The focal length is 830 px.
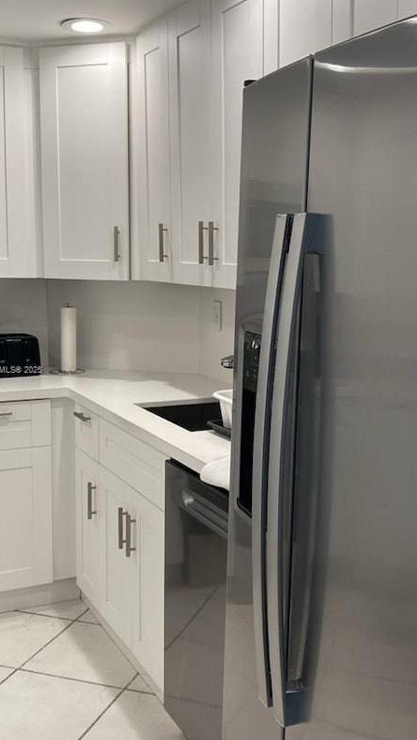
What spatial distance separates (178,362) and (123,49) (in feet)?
4.35

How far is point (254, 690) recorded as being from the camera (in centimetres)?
150

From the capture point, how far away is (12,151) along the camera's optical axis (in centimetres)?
348

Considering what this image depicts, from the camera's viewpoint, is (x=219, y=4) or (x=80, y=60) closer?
(x=219, y=4)

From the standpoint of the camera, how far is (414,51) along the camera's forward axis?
101cm

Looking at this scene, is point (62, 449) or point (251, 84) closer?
point (251, 84)

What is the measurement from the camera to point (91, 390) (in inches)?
127

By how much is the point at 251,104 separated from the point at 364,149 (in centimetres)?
39

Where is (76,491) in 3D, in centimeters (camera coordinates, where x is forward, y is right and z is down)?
(338, -54, 49)

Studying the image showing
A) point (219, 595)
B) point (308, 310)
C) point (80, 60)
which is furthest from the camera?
point (80, 60)

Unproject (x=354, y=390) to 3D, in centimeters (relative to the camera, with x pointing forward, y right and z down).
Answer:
(114, 20, 3)

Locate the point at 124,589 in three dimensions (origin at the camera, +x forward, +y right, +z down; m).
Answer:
(2.81, -0.28, 0.74)

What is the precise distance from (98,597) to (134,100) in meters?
1.96

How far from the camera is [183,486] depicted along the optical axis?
2.23 m

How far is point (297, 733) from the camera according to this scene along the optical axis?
1.35 m

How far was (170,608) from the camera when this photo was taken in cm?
235

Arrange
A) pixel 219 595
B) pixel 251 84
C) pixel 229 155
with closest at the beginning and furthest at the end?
1. pixel 251 84
2. pixel 219 595
3. pixel 229 155

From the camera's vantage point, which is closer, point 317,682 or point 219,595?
point 317,682

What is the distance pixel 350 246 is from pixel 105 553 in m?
2.13

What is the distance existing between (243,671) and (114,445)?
55.3 inches

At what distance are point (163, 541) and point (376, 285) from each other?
148 centimetres

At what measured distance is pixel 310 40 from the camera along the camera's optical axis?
2150 mm

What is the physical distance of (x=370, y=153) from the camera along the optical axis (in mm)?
1094
